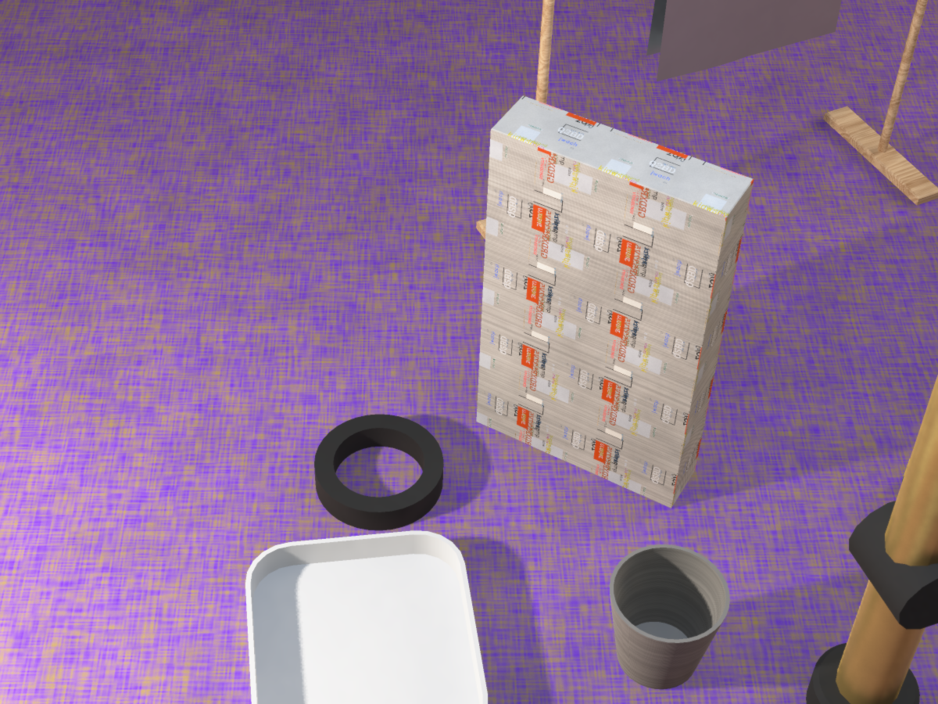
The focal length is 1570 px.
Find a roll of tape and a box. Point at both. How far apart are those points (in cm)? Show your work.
Roll of tape: at (378, 507), depth ≈ 127.8 cm
Box: at (604, 295), depth ≈ 120.0 cm
Gap in the image plane ≈ 24.4 cm
Depth gap = 127.8 - 120.0 = 7.8 cm
Total distance = √(gap in the image plane² + depth gap²) = √(24.4² + 7.8²) = 25.6 cm
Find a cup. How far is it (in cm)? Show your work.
Pixel: (665, 609)
Edges: (663, 544), (680, 684)
Span in pixels = √((680 - 663)² + (684 - 544)²) = 141 px
Physical span ≈ 10.5 cm
Depth = focal length · physical span / span in pixels = 1570 · 10.5 / 141 = 116.9 cm
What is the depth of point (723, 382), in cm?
142.2
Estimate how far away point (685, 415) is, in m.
1.236
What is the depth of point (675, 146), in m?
1.665
